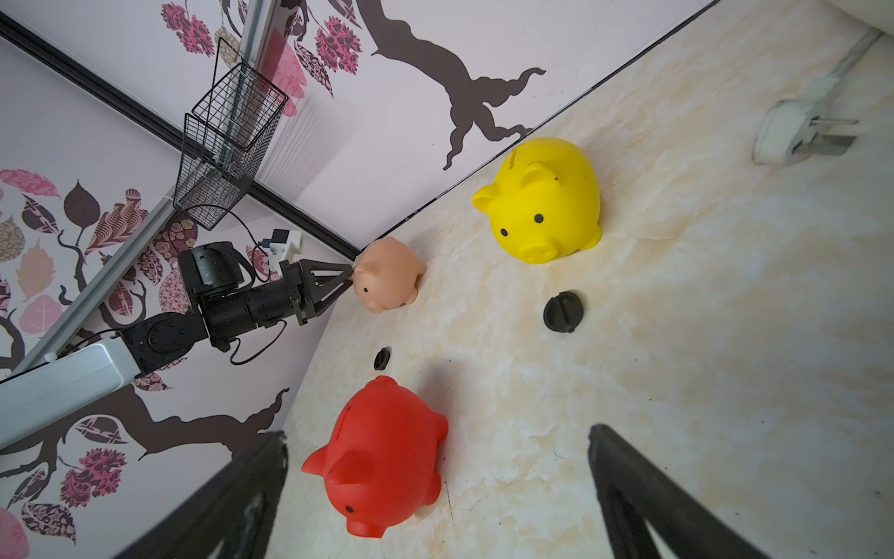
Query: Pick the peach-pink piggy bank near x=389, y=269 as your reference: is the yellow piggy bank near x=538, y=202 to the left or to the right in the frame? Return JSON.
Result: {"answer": "right"}
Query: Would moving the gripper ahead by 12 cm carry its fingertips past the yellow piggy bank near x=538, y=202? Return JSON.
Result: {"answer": false}
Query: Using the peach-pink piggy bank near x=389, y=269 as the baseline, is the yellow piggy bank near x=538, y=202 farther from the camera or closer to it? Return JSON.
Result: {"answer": "closer"}
